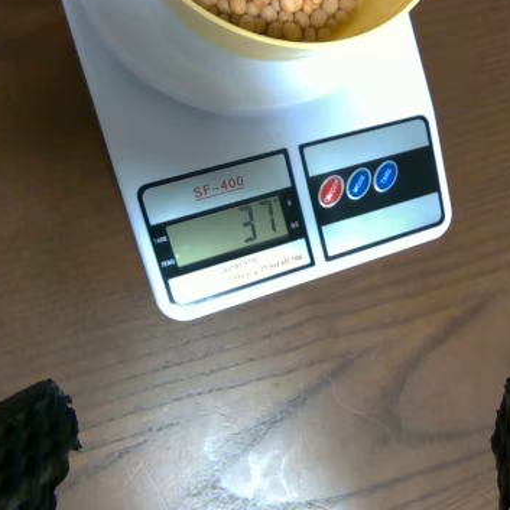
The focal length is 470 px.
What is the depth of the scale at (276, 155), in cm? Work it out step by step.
Physical span ≈ 15.1 cm
Opposite edges: (112, 159), (421, 64)
Apparent span = √((421 - 112)² + (159 - 64)²) = 323 px
Distance from the camera = focal length · physical span / apparent span = 470 · 15.1 / 323 = 22.0 cm
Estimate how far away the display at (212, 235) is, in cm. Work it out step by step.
Physical span ≈ 5.1 cm
Opposite edges: (172, 247), (283, 215)
Apparent span = √((283 - 172)² + (247 - 215)²) = 116 px
Distance from the camera = focal length · physical span / apparent span = 470 · 5.1 / 116 = 20.7 cm
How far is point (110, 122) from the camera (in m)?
0.190
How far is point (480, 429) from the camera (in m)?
0.264
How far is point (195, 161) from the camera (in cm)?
20.0
